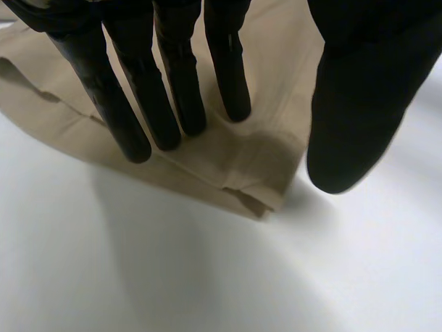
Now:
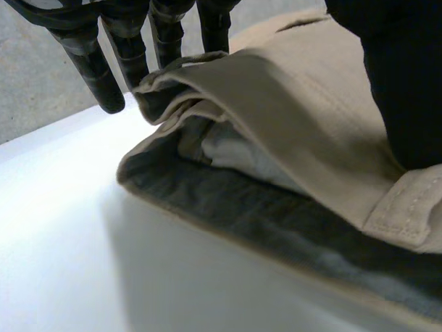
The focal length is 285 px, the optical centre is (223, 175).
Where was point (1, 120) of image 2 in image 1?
out of view
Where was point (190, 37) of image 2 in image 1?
out of view
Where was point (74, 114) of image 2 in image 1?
out of view
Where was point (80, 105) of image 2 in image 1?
out of view
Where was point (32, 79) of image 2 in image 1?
out of view
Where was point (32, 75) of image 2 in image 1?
out of view
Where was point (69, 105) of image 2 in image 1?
out of view
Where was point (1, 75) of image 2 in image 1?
out of view
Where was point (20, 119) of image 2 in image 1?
out of view
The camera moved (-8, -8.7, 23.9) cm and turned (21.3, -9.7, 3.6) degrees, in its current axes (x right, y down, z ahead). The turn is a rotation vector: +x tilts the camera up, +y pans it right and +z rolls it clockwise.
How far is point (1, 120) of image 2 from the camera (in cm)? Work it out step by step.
In image 1: out of view, so can't triangulate
Depth by eye ≈ 48.3 cm
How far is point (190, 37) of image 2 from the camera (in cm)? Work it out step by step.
In image 1: out of view, so can't triangulate
Depth by eye ≈ 59.7 cm
